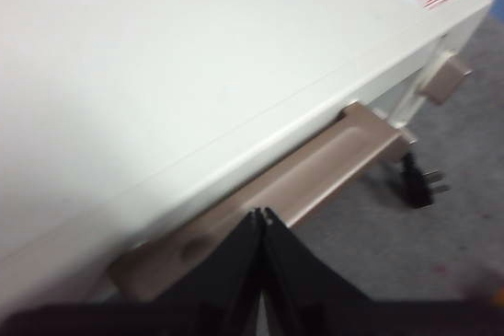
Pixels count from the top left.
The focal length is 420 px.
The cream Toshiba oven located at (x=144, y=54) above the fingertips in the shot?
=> Yes.
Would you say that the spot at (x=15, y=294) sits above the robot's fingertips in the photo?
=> No.
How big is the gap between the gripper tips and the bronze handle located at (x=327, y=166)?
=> Roughly 6.7 centimeters.
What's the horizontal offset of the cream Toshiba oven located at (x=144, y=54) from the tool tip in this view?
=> Left by 5.1 centimeters.
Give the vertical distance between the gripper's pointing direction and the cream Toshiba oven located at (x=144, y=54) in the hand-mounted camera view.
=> Up by 4.1 centimeters.
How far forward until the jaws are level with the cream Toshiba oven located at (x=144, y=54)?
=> Roughly 7.6 centimeters.
